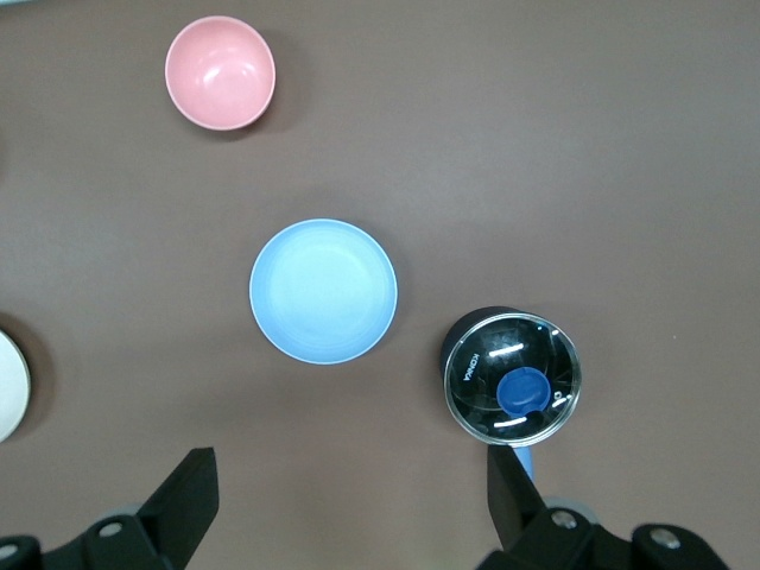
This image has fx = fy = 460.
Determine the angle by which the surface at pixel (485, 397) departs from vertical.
71 deg
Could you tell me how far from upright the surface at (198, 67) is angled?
59 deg
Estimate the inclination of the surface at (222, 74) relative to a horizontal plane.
5 deg
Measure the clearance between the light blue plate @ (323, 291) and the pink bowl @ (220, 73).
140 millimeters
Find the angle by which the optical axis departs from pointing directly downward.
6 deg
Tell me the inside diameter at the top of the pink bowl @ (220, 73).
123 millimeters
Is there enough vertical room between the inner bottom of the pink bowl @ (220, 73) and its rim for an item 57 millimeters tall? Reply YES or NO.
NO
